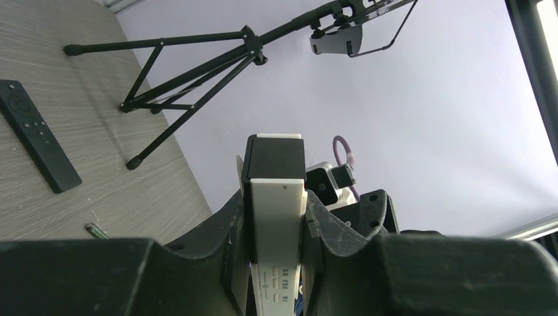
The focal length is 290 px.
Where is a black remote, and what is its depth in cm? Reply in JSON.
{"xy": [39, 135], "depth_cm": 35.5}
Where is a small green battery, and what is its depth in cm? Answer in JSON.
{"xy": [97, 229], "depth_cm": 39.4}
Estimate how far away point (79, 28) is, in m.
0.550
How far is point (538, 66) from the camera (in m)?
0.731
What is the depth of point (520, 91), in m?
0.759
